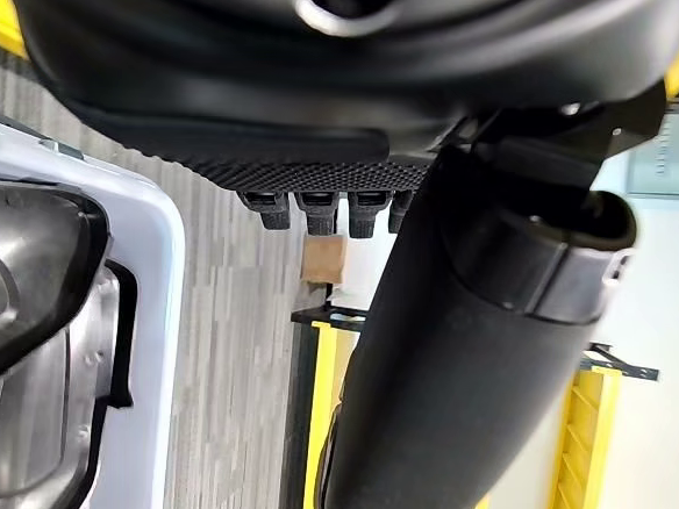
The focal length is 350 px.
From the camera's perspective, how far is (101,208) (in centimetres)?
30.5

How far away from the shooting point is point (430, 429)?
72 mm

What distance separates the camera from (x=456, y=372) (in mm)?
66

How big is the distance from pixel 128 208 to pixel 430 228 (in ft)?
1.147

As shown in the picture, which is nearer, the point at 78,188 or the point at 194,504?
the point at 78,188

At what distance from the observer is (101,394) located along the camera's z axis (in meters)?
0.368

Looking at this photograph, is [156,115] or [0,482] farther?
[0,482]

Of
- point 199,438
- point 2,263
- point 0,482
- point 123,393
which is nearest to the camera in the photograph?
point 2,263

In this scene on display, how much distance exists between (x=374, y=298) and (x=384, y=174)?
0.107ft

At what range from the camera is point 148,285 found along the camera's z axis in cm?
38.6

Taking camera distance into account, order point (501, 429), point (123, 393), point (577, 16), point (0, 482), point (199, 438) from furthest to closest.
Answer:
point (199, 438), point (123, 393), point (0, 482), point (501, 429), point (577, 16)

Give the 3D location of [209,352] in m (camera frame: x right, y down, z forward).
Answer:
(-0.418, 0.321, 1.136)

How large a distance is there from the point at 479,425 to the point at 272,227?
12.4 cm

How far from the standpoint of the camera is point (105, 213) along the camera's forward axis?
1.022 ft

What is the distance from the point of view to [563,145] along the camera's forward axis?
5.5 cm

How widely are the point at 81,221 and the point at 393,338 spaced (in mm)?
325

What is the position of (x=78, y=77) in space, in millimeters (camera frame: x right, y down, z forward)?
(-37, -25, 51)

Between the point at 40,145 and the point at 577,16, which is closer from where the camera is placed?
the point at 577,16

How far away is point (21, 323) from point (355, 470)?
0.302m

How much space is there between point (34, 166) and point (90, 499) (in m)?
0.345

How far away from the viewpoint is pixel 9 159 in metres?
0.234

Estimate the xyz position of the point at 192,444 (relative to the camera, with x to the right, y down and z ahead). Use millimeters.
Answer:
(-462, 600, 1102)

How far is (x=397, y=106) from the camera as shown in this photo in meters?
0.053
